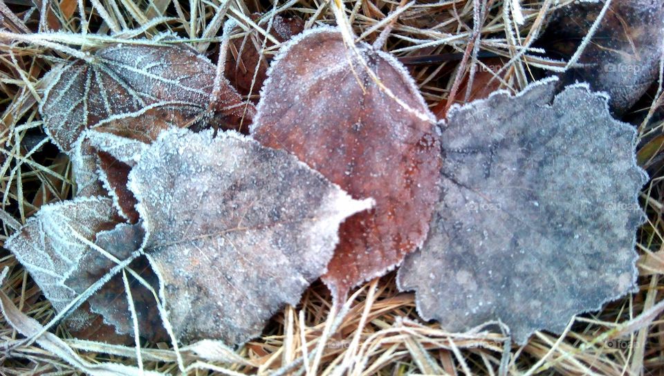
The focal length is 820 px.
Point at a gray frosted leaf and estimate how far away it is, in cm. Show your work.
Pixel: (530, 212)
Opposite edges: (466, 328), (595, 94)
Size in pixels = sqrt((595 - 466)**2 + (328 - 94)**2) = 267 px
Actual size ~ 6.8 cm
Distance = focal length * actual size / size in pixels = 820 * 6.8 / 267 = 20.9 cm
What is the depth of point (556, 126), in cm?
20.8
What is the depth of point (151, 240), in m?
0.208
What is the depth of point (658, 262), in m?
0.210
